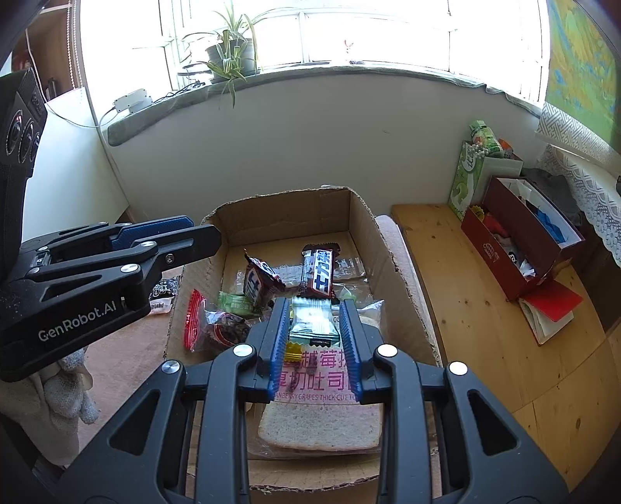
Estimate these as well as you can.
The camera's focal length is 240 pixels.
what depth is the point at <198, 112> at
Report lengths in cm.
52.6 centimetres
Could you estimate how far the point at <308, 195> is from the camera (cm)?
26.4 centimetres
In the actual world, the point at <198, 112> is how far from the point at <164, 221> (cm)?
56.4 centimetres
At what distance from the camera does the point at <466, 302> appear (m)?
0.470 metres
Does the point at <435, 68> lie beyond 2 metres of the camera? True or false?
false
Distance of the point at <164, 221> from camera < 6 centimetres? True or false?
false
